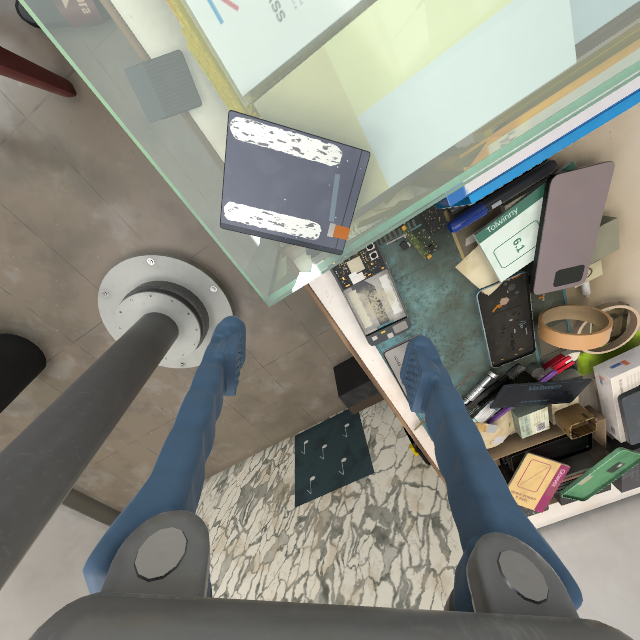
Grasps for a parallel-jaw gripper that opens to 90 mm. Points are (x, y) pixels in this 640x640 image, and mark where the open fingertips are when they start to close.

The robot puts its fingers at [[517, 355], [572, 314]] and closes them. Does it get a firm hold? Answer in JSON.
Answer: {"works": false, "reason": "slips"}

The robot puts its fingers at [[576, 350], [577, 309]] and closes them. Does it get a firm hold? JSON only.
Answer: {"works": true}

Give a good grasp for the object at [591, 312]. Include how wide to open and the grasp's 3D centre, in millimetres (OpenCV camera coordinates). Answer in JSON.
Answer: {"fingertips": [[551, 350], [609, 309]], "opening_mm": 90, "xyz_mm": [381, 15, 410]}

